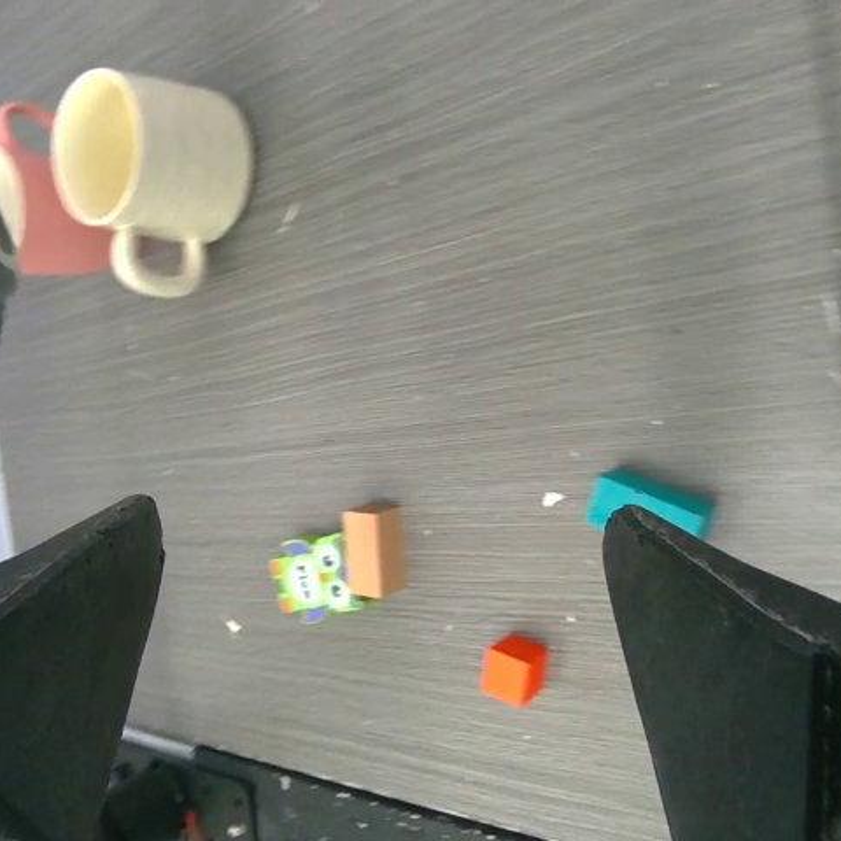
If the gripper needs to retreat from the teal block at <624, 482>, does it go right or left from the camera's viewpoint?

left

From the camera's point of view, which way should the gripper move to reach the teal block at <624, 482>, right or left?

right

